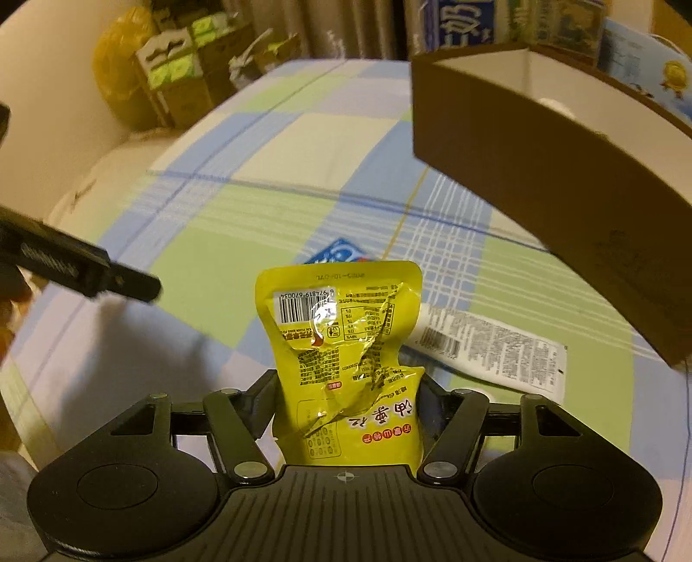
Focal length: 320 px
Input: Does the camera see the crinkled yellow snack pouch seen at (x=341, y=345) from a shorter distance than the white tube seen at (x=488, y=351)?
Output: Yes.
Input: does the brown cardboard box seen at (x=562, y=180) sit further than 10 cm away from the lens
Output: Yes.
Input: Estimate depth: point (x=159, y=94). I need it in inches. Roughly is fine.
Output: 39 in.
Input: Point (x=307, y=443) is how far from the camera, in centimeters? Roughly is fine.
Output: 11 cm.
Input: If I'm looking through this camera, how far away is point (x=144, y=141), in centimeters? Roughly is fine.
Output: 121 cm.
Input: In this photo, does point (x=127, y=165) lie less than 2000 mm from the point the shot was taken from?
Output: Yes.
